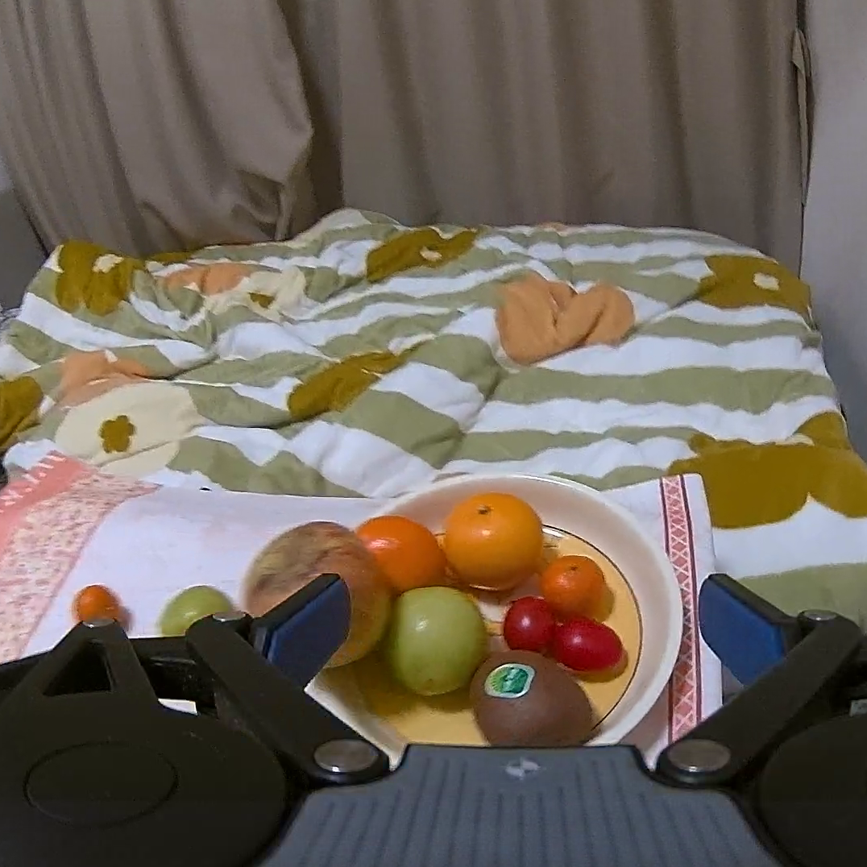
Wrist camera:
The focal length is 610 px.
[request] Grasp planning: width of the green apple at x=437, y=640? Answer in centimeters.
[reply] 5.0 cm.
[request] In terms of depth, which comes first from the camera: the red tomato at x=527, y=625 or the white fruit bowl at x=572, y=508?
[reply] The red tomato.
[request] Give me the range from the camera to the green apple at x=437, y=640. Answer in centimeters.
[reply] 27.4 cm.
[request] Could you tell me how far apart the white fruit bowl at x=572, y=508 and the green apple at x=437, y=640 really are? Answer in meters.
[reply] 0.130 m.
